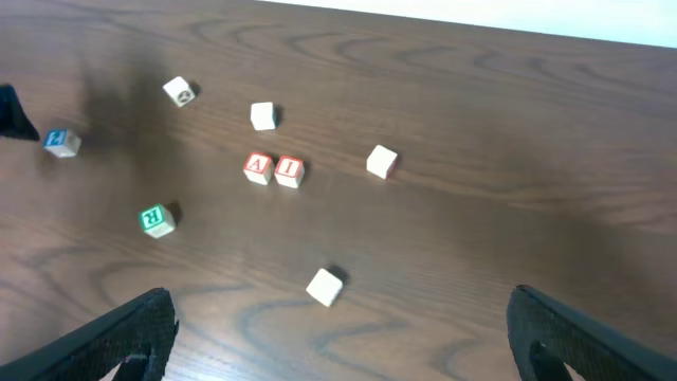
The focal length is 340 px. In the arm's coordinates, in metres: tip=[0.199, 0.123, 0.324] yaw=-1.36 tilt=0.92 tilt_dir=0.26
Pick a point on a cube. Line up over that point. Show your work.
Cube: at (290, 170)
Spot straight below the gripper: (356, 357)
Error right in the picture ≈ -0.083 m
Error up in the picture ≈ 0.226 m
Picture right, in the arm's axes = (cos(yaw), sin(yaw)) = (cos(-1.36), sin(-1.36)) = (0.209, -0.978)
Picture up, in the arm's axes = (-sin(yaw), cos(yaw)) = (0.978, 0.209)
Move = error right · picture right + error up · picture up = -0.083 · (0.209, -0.978) + 0.226 · (0.978, 0.209) = (0.204, 0.128) m
New position = tip + move = (0.199, 0.123) + (0.204, 0.128) = (0.403, 0.251) m
Distance to move = √(0.204² + 0.128²) = 0.241 m
Lined up already (within 0.02 m)? 0.241 ≥ 0.02, so no
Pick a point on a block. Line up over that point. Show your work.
Block: at (259, 162)
Spot straight below the gripper: (356, 357)
Error right in the picture ≈ -0.128 m
Error up in the picture ≈ 0.242 m
Picture right, in the arm's axes = (cos(yaw), sin(yaw)) = (cos(-1.36), sin(-1.36)) = (0.209, -0.978)
Picture up, in the arm's axes = (-sin(yaw), cos(yaw)) = (0.978, 0.209)
Move = error right · picture right + error up · picture up = -0.128 · (0.209, -0.978) + 0.242 · (0.978, 0.209) = (0.210, 0.176) m
New position = tip + move = (0.199, 0.123) + (0.210, 0.176) = (0.409, 0.299) m
Distance to move = √(0.210² + 0.176²) = 0.274 m
Lined up already (within 0.02 m)? 0.274 ≥ 0.02, so no
